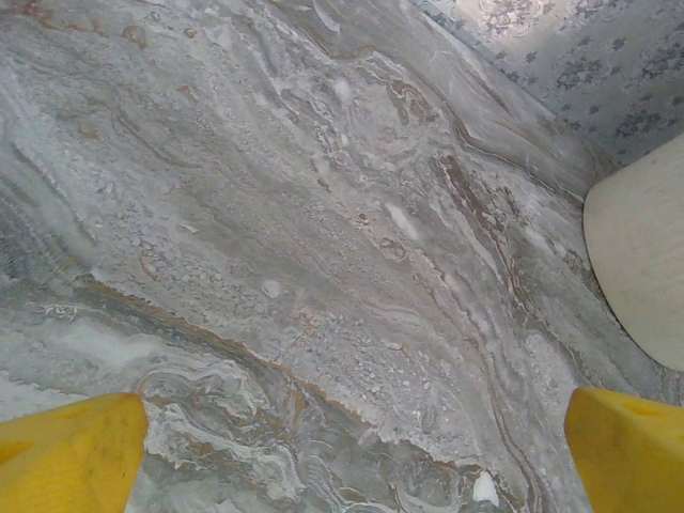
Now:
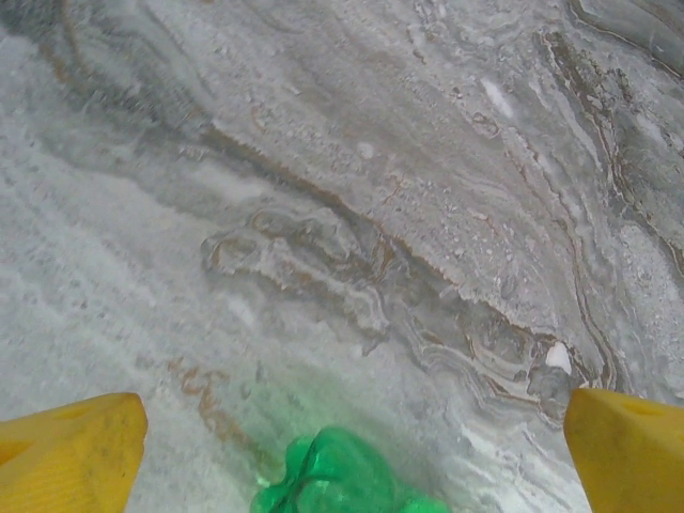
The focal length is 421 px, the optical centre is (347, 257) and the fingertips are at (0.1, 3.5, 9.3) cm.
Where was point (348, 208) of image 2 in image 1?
[254, 357]
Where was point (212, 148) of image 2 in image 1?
[89, 303]
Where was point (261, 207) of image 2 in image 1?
[150, 369]
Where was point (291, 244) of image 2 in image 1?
[187, 409]
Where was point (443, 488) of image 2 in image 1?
out of view
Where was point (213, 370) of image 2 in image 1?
out of view
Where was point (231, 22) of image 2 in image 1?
[118, 159]
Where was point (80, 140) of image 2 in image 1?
out of view
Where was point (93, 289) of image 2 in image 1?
out of view
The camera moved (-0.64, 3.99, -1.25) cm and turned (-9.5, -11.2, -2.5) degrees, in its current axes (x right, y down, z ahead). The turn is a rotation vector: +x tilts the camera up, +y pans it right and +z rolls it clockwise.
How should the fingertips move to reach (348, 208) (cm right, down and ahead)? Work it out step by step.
Same point in image 1: (254, 357)
Lens distortion: small
Without the rotation = (254, 357) rotated by (9.5, 11.2, 2.5) degrees = (337, 282)
Shift in y = 282 - 208 = 74 px
Pixels from centre = 282 - 257 = 25 px
Depth = (focal length * move down - pixels from centre * move ahead) / shift = (421 * 3.99 - 25 * (-1.25)) / 74 = (1679.79 - (-31.25)) / 74 = 1711.04 / 74 = 23.1 cm
Right of the camera = (x - centre x) * depth / focal length = (348 - 347) * 23.1 / 421 = 0.1 cm
Down from the camera = (y - centre y) * depth / focal length = (208 - 257) * 23.1 / 421 = -2.7 cm
From the fingertips = (right, down, depth) - fingertips = (0.1, -2.7, 23.1) - (0.1, 3.5, 9.3) = (0.0, -6.2, 13.8) cm
If I closed now, would that point be between the fingertips? no
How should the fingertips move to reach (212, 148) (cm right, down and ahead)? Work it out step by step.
Same point in image 1: (89, 303)
Lens distortion: small
Without the rotation = (89, 303) rotated by (9.5, 11.2, 2.5) degrees = (192, 223)
Shift in y = 223 - 148 = 75 px
Pixels from centre = 223 - 257 = -34 px
Depth = (focal length * move down - pixels from centre * move ahead) / shift = (421 * 3.99 - (-34) * (-1.25)) / 75 = (1679.79 - 42.5) / 75 = 1637.29 / 75 = 21.8 cm
Right of the camera = (x - centre x) * depth / focal length = (212 - 347) * 21.8 / 421 = -7.0 cm
Down from the camera = (y - centre y) * depth / focal length = (148 - 257) * 21.8 / 421 = -5.6 cm
From the fingertips = (right, down, depth) - fingertips = (-7.0, -5.6, 21.8) - (0.1, 3.5, 9.3) = (-7.1, -9.1, 12.5) cm
If I closed now, would that point be between the fingertips? no
